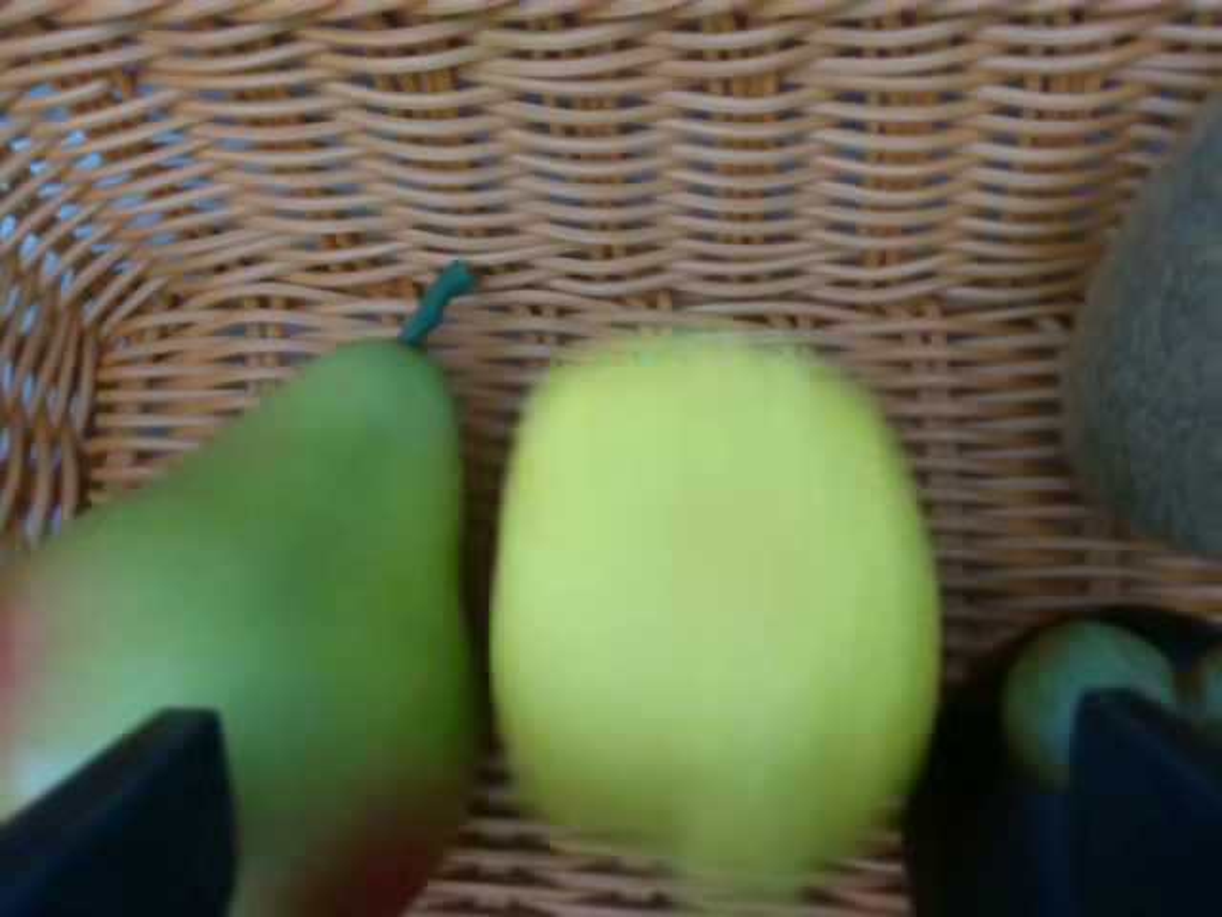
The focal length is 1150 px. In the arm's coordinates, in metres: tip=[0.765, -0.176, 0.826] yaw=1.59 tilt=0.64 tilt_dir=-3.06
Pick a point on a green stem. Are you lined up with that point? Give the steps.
Green stem: pixel (426, 316)
Spot straight below the gripper: (660, 755)
Gap right in the picture ≈ -0.046 m
Gap up in the picture ≈ 0.088 m
Picture right, in the arm's axes = (cos(yaw), sin(yaw)) = (cos(1.59), sin(1.59)) = (-0.019, 1.000)
Picture up, in the arm's axes = (-sin(yaw), cos(yaw)) = (-1.000, -0.019)
Move = gap right · picture right + gap up · picture up = -0.046 · (-0.019, 1.000) + 0.088 · (-1.000, -0.019) = (-0.087, -0.048) m
Goal = tip + move = (0.765, -0.176) + (-0.087, -0.048) = (0.678, -0.224) m
Length of the move = √((-0.087)² + (-0.048)²) = 0.099 m
Lined up (within 0.02 m)? 0.099 ≥ 0.02, so no
